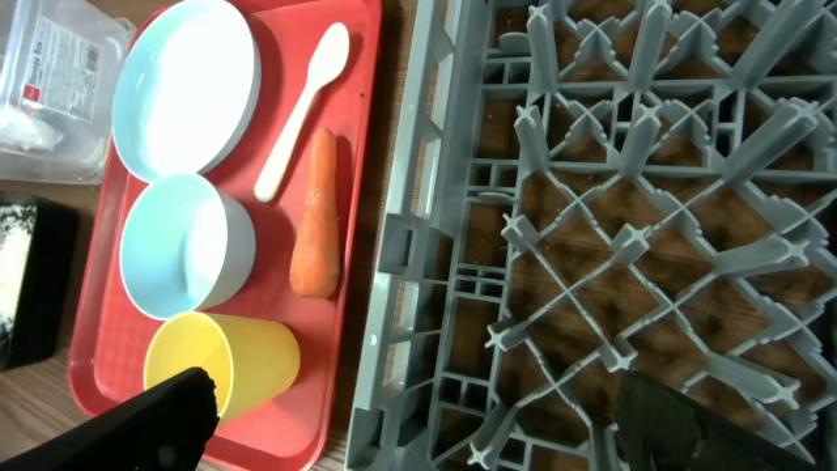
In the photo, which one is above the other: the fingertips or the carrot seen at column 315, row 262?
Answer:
The carrot seen at column 315, row 262
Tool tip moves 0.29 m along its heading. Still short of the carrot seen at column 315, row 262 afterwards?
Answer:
No
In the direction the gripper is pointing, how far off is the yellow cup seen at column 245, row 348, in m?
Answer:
0.140 m
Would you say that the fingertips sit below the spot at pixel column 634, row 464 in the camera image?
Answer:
No
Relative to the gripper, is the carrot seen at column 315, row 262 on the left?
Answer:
Yes
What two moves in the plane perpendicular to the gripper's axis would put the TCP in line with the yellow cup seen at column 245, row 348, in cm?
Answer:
10.7 cm left / 10.5 cm down
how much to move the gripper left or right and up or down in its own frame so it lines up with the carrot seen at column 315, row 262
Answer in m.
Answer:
0.070 m left / 0.070 m down
